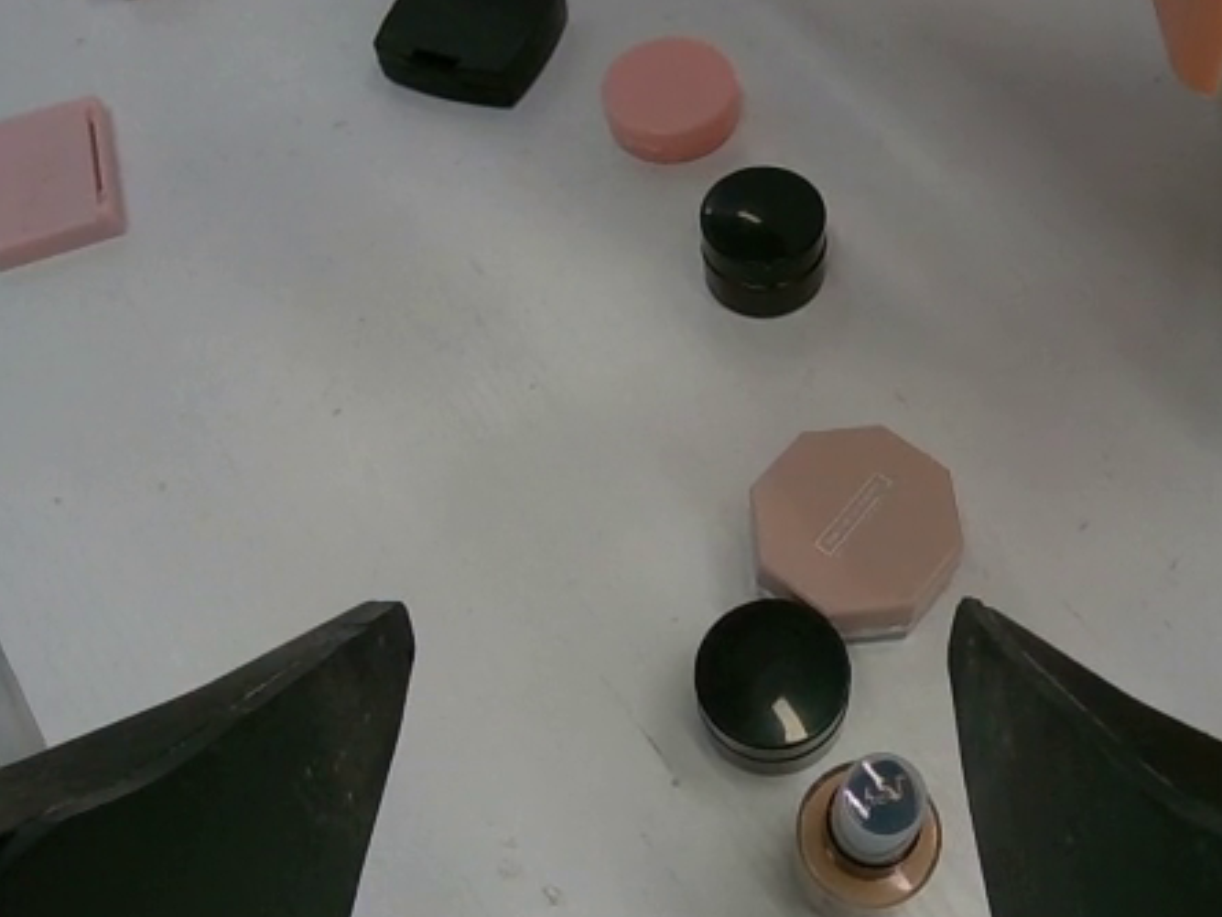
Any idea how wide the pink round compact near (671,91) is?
It's about 5.4 cm across.
